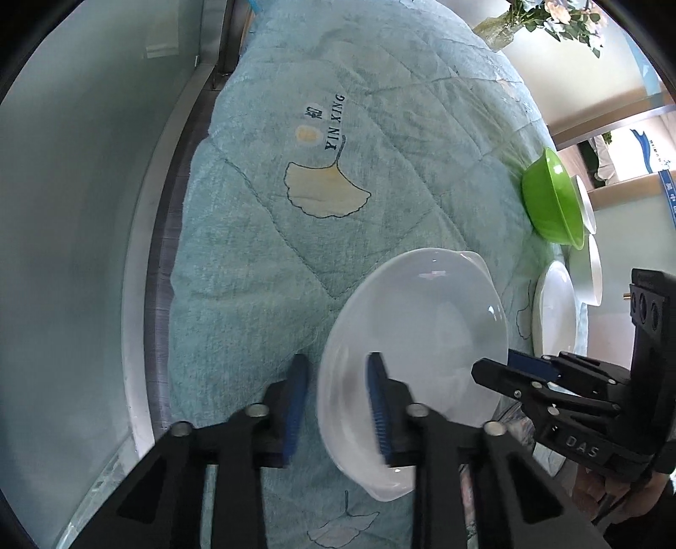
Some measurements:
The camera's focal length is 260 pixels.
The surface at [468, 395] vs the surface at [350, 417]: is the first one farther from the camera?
Yes.

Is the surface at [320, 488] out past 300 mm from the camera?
No.

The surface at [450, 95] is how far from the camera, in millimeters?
189

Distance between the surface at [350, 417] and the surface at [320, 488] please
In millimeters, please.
49

